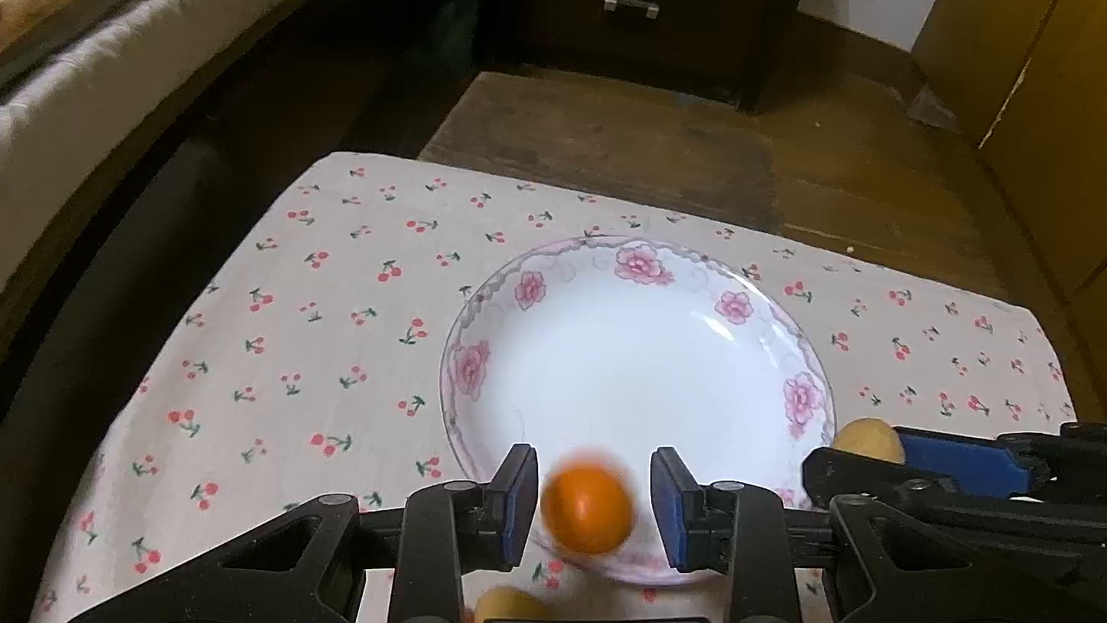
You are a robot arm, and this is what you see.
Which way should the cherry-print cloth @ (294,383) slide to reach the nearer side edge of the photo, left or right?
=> Left
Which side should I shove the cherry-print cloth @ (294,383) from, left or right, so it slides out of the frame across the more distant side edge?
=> Left
